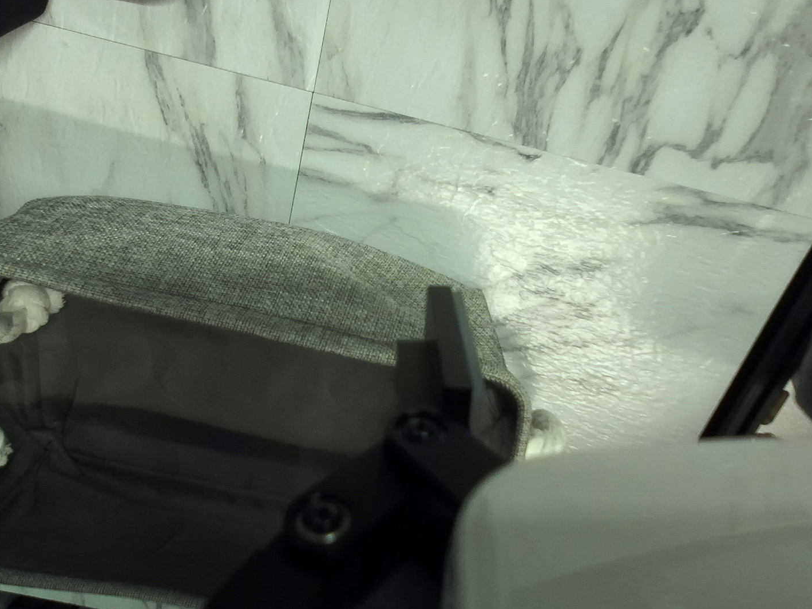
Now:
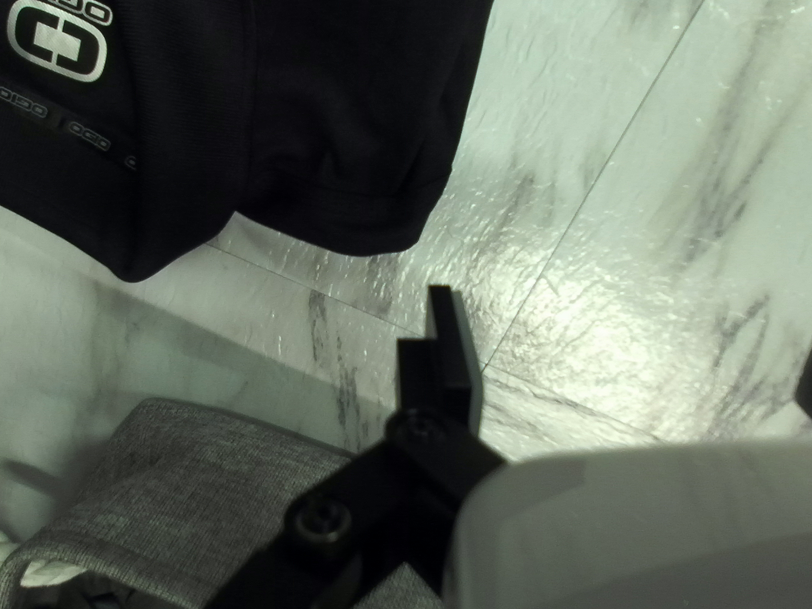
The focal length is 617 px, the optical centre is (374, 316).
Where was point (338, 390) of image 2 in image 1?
[194, 151]
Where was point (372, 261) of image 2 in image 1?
[188, 6]
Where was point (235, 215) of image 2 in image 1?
out of view
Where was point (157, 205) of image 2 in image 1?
out of view
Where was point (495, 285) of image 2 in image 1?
[299, 6]
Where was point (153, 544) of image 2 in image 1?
[19, 251]
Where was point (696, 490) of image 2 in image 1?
on the gripper
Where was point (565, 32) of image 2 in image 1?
out of view
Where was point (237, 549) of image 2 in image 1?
[100, 255]
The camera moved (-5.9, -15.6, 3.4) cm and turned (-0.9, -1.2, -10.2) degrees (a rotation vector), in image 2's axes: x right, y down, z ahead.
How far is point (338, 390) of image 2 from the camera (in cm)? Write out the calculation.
Same point in image 1: (194, 151)
Lens distortion: small
Without the rotation = (194, 151) rotated by (0.9, 1.2, 10.2) degrees = (240, 113)
Disparity in y = 113 − 390 = -277 px
Pixels from centre = 113 − 316 = -203 px
Depth = (focal length × move down − pixels from centre × move ahead) ÷ disparity = (617 × (-15.6) − (-203) × 3.4) ÷ (-277) = (-9625.2 − (-690.2)) ÷ (-277) = -8935 ÷ (-277) = 32.3 cm
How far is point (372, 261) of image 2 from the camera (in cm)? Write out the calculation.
Same point in image 1: (188, 6)
Lens distortion: small
Without the rotation = (188, 6) rotated by (0.9, 1.2, 10.2) degrees = (259, -32)
Disparity in y = -32 − 261 = -293 px
Pixels from centre = -32 − 316 = -348 px
Depth = (focal length × move down − pixels from centre × move ahead) ÷ disparity = (617 × (-15.6) − (-348) × 3.4) ÷ (-293) = (-9625.2 − (-1183.2)) ÷ (-293) = -8442 ÷ (-293) = 28.8 cm
